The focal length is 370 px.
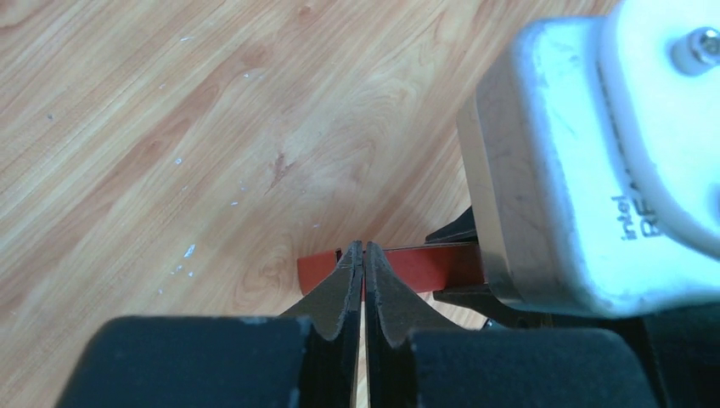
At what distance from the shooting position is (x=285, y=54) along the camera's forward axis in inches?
9.65

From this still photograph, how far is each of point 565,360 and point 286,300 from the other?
22.1cm

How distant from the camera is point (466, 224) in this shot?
0.17 m

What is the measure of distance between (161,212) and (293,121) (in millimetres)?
98

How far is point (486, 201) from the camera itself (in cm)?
6.1

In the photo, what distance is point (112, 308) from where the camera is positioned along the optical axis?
0.20m

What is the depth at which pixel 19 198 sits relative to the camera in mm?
186

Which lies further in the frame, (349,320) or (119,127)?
(119,127)

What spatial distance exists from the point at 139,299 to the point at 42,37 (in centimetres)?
14.9

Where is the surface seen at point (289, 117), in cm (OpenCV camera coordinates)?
(-5.1, -6.0, 24.4)

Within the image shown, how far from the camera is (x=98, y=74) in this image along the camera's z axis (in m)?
0.20

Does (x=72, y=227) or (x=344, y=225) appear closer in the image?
(x=72, y=227)

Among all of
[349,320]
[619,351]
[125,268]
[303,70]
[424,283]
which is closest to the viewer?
[619,351]

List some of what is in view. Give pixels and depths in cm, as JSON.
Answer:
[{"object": "box", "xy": [418, 266], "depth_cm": 17.9}]

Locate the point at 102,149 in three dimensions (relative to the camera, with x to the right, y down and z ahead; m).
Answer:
(-0.147, -0.032, 0.202)

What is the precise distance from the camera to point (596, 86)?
46mm

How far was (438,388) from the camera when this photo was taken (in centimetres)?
3.2

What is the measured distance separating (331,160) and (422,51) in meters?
0.12
